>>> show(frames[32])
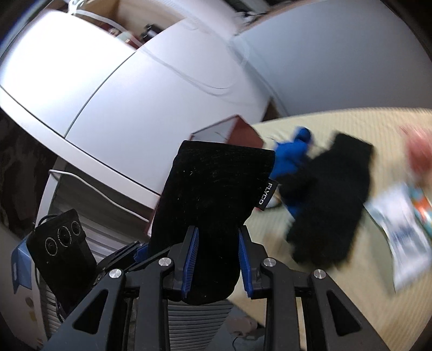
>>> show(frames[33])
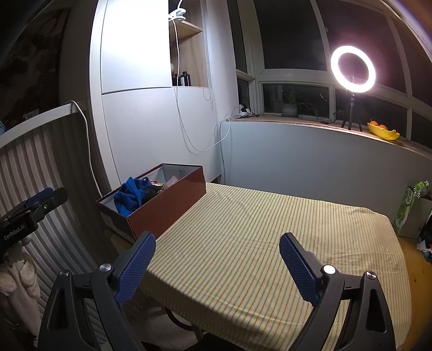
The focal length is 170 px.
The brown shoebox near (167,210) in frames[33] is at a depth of 16.4in.
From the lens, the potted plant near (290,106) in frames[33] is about 45.9in away.
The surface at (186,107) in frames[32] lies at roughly 17.3in from the camera.
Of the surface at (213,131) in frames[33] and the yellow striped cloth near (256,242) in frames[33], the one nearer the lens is the yellow striped cloth near (256,242) in frames[33].
